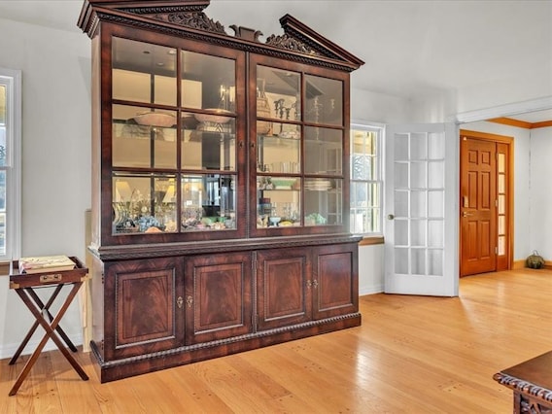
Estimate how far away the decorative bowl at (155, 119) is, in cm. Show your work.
Edges: (133, 118), (176, 120)
True size ≈ 31.9 cm
Size in pixels = √((176 - 133)² + (120 - 118)²) = 43 px
Focal length ≈ 400 px
Distance from the camera = focal length × true size / size in pixels = 400 × 31.9 / 43 = 296.7 cm
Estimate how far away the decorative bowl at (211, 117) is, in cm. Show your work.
Edges: (194, 115), (233, 118)
True size ≈ 31.0 cm
Size in pixels = √((233 - 194)² + (118 - 115)²) = 39 px
Distance from the camera = focal length × true size / size in pixels = 400 × 31.0 / 39 = 317.9 cm
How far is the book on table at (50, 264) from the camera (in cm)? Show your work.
Edges: (18, 267), (75, 262)
True size ≈ 37.3 cm
Size in pixels = √((75 - 18)² + (267 - 262)²) = 57 px
Distance from the camera = focal length × true size / size in pixels = 400 × 37.3 / 57 = 261.8 cm
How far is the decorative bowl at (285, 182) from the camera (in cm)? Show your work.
Edges: (272, 182), (300, 182)
True size ≈ 24.4 cm
Size in pixels = 300 - 272 = 28 px
Distance from the camera = focal length × true size / size in pixels = 400 × 24.4 / 28 = 348.6 cm
